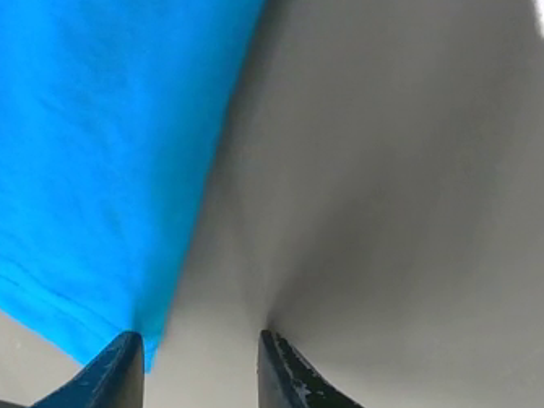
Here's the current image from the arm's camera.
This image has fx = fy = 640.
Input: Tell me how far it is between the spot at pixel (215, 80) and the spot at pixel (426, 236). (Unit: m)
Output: 0.047 metres.
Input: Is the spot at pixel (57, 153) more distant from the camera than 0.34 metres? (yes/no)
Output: No.
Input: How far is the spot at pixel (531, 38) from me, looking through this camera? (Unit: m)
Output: 0.094 metres.
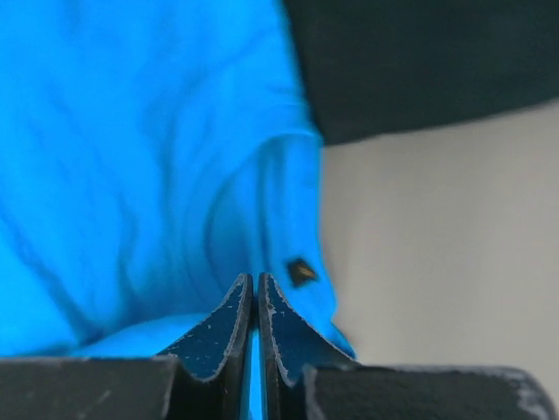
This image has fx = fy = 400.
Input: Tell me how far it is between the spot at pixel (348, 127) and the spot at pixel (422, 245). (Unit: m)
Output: 0.106 metres.
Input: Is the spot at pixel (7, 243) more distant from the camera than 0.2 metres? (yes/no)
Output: Yes.
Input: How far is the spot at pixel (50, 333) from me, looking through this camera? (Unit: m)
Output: 0.269 metres.
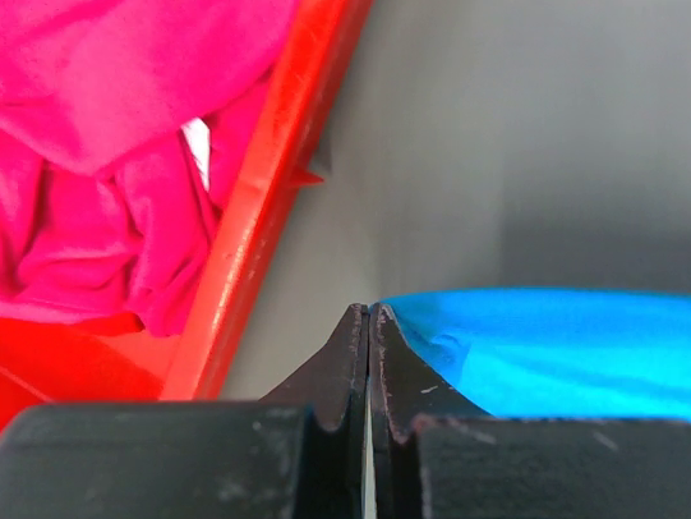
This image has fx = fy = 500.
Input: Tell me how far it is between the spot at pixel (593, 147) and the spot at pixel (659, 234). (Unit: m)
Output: 0.046 metres.
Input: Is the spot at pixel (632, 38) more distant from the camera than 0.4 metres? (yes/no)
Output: No.
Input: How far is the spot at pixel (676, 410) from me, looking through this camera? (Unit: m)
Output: 0.206 metres.
